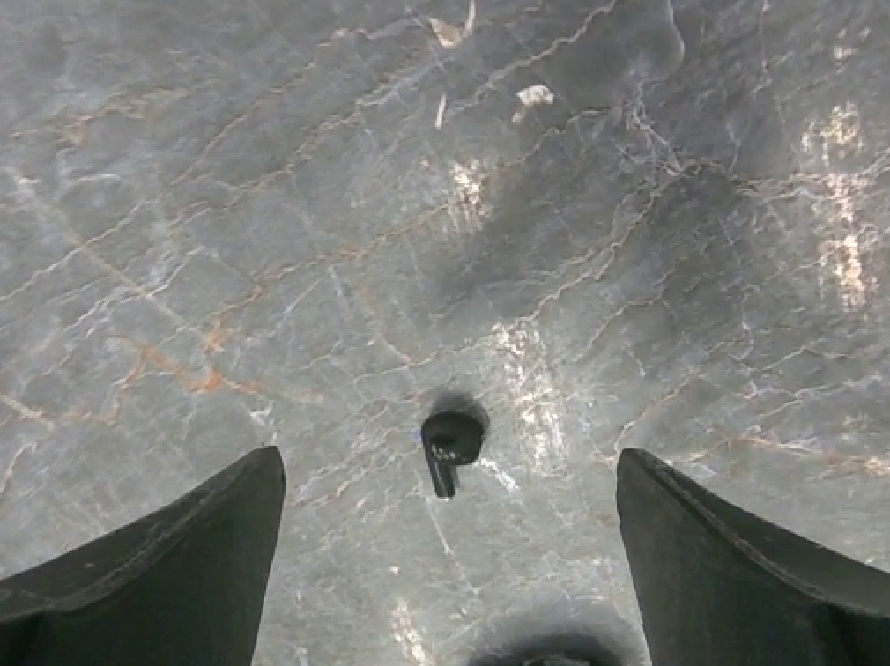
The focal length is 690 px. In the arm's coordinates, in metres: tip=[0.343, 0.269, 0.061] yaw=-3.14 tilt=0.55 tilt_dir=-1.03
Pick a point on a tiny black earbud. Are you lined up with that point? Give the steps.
Tiny black earbud: at (452, 436)
Spot straight below the gripper: (504, 375)
Error right in the image ~ -0.013 m
Error up in the image ~ -0.018 m
Image right, in the arm's axes = (cos(yaw), sin(yaw)) = (cos(-3.14), sin(-3.14)) = (-1.000, -0.002)
Image up, in the arm's axes = (-sin(yaw), cos(yaw)) = (0.002, -1.000)
Move = error right * image right + error up * image up = -0.013 * (-1.000, -0.002) + (-0.018) * (0.002, -1.000) = (0.013, 0.018) m
New position = tip + move = (0.343, 0.269) + (0.013, 0.018) = (0.356, 0.287) m
Distance to move = sqrt(0.013**2 + 0.018**2) = 0.022 m
Lined up (within 0.02 m)? 0.022 >= 0.02, so no
